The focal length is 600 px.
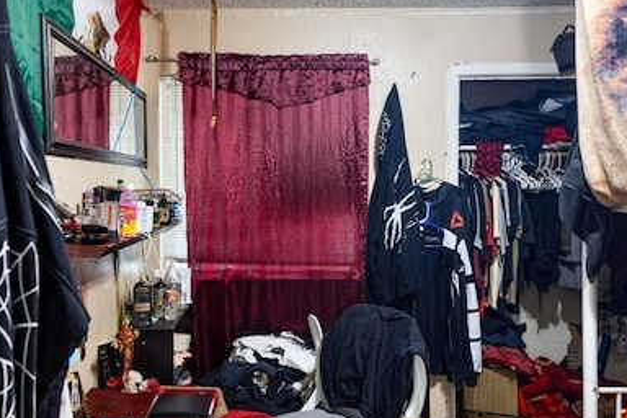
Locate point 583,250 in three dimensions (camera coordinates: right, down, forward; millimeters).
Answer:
(1111, 179, 2583)

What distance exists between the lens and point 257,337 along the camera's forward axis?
125 inches

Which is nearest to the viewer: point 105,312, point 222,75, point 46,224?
point 46,224

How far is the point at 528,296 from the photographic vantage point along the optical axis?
14.6ft

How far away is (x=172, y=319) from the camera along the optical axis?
2.72 m

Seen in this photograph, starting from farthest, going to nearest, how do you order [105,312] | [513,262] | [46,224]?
[513,262] > [105,312] > [46,224]

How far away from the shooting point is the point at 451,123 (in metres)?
3.56

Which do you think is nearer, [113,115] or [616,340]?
[113,115]

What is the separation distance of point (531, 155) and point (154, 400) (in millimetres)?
3063

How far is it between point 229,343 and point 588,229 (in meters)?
1.88

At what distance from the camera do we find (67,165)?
82.1 inches

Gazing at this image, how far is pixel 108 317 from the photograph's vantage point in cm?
246

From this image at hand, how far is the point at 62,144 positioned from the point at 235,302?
1567mm

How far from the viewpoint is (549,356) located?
442 cm

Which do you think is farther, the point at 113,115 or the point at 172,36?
the point at 172,36

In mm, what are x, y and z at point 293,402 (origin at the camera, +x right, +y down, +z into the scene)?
(-99, 933, 2826)

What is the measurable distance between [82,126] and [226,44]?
4.61ft

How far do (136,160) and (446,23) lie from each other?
190 centimetres

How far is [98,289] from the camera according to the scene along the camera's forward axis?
232cm

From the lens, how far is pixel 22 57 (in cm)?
176

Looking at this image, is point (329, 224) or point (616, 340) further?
point (616, 340)

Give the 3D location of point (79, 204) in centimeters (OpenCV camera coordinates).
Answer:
(-87, -2, 217)

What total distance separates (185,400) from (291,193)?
58.8 inches
